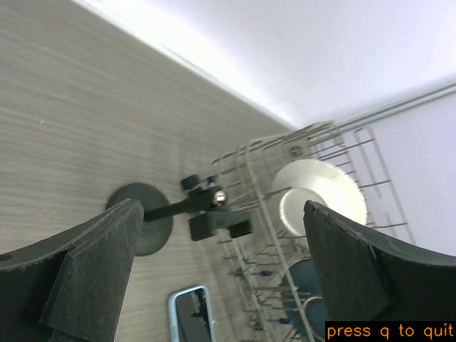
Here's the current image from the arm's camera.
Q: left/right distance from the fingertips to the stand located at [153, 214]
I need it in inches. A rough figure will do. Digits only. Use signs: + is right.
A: -4
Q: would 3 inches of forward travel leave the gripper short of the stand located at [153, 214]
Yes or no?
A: Yes
